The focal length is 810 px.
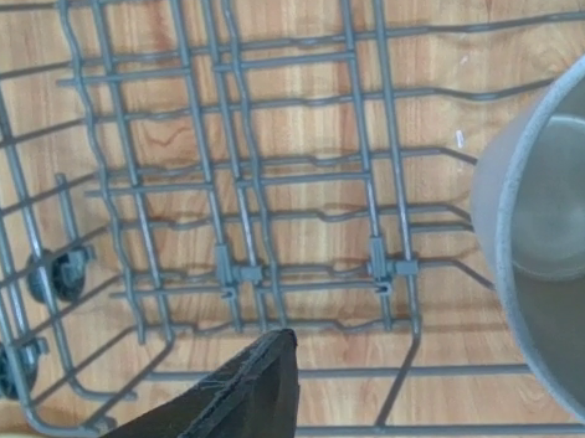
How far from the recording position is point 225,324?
0.46 meters

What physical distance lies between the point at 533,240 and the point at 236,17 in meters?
0.20

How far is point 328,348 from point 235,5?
185mm

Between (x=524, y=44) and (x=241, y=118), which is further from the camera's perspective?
(x=241, y=118)

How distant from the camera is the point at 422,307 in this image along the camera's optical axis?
0.42 m

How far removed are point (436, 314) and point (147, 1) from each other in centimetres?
21.5

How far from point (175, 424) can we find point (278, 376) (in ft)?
0.11

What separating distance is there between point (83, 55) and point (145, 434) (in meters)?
0.37

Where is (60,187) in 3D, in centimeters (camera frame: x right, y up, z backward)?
(-11.2, 1.5, -43.1)

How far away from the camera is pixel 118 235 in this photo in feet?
1.49

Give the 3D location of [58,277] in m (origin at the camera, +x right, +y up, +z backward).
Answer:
(-0.116, -0.031, -0.441)

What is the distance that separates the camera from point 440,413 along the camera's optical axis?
0.43 metres

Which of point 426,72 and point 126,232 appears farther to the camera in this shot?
point 126,232

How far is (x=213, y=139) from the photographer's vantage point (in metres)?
0.43

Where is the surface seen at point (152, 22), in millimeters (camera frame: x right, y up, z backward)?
(-67, 97, -426)

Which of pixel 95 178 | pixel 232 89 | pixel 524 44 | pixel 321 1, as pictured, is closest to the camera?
pixel 524 44

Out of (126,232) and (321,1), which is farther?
(126,232)

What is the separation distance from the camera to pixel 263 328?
0.45 meters

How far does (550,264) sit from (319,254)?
6.99 inches

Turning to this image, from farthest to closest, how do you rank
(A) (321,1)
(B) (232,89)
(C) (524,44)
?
(B) (232,89), (A) (321,1), (C) (524,44)

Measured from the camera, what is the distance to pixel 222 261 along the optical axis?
0.44 m

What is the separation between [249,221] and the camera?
434 mm

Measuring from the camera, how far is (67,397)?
51.3 cm
